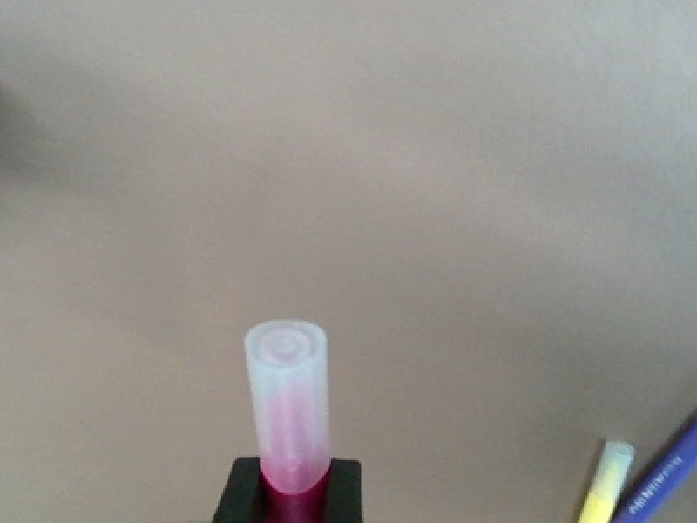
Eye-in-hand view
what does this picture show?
a black gripper is holding a pink marker with a cloudy see-through cap over a plain beige surface, with a yellow pen and a purple pen or pencil off to the right.
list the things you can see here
a pink marker, a black gripper, a yellow marker or pen, a purple pen or pencil, and a beige surface.
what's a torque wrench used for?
it's used to tighten bolts or nuts to a set amount of torque.
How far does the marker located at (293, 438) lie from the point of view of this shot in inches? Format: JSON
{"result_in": 5.4}
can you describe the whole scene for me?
a pink marker with a frosted cap is held upright between black gripper jaws at the bottom of the view. in the bottom right corner, a yellow marker or pen and a purple pen or pencil with white lettering lie on the surface. the rest is a mostly empty, slightly blurry beige surface with soft shadows.
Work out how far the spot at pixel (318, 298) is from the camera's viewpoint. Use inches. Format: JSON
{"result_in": 13.9}
